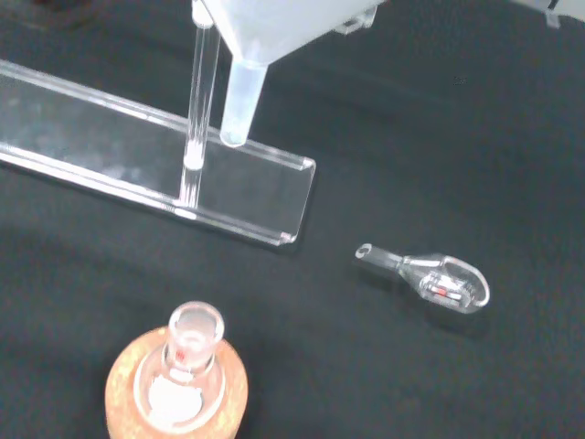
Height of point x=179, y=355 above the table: 6.0 centimeters.
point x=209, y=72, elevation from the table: 10.2 centimeters.
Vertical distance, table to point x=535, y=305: 0.0 centimeters.
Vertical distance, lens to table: 33.8 centimeters.
